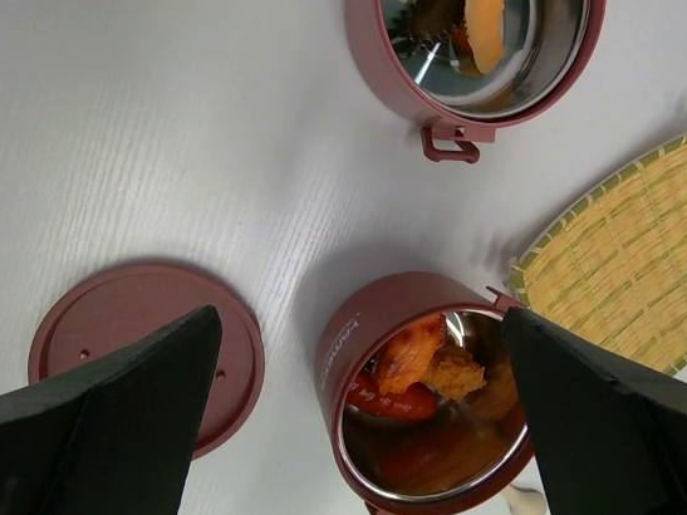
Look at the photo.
lateral move to align with the red lid at <122, 304> (cm): left by 15.9
approach-axis distance from the gripper tips to the red lid at <122, 304> (cm): 9.6
